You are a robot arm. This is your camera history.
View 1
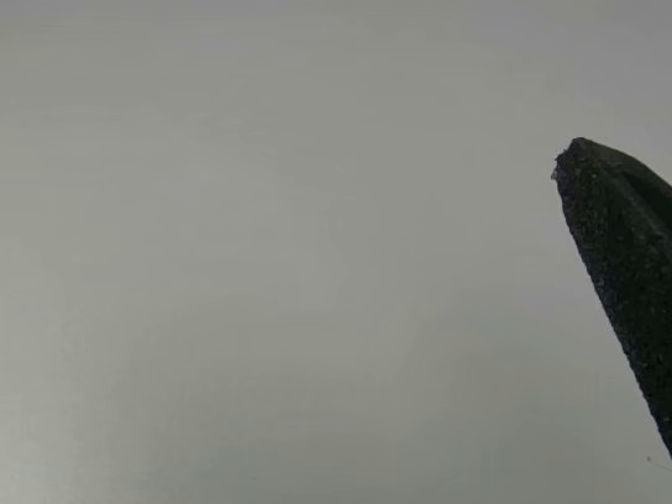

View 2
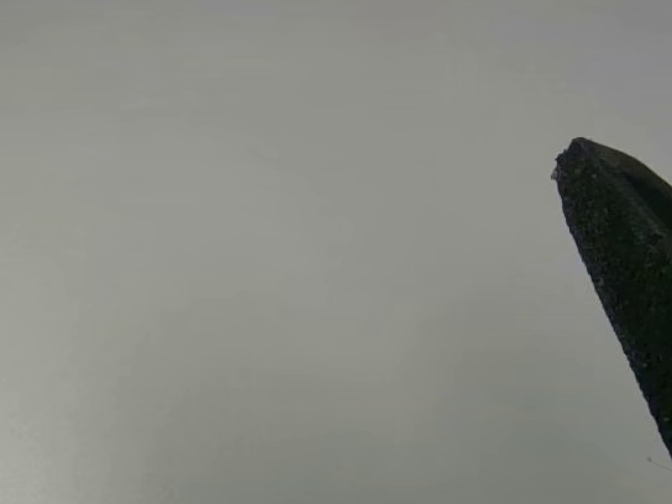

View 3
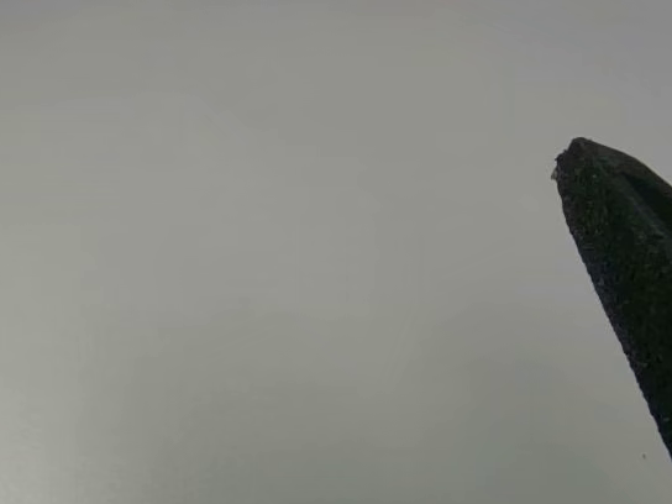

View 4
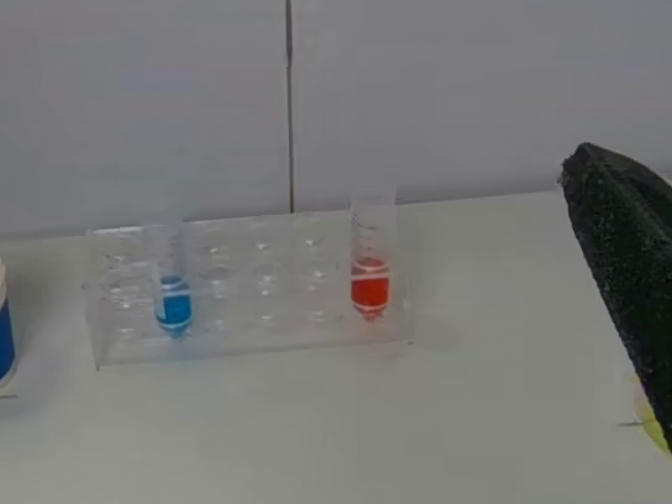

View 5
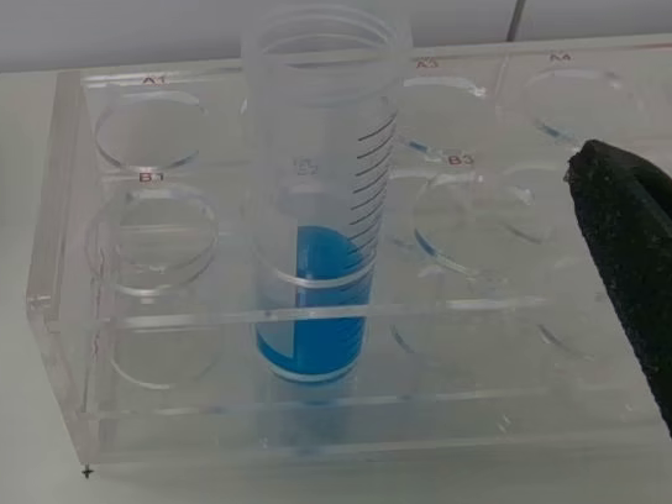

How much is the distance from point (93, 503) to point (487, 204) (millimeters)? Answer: 157 mm
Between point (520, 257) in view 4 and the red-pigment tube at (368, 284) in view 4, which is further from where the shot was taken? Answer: point (520, 257) in view 4
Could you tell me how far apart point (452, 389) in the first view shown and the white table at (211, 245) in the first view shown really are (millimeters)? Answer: 95 mm
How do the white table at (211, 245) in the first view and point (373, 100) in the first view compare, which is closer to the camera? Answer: the white table at (211, 245) in the first view
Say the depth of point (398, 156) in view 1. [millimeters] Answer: 327 mm
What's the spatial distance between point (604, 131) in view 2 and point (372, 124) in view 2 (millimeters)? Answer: 94 mm
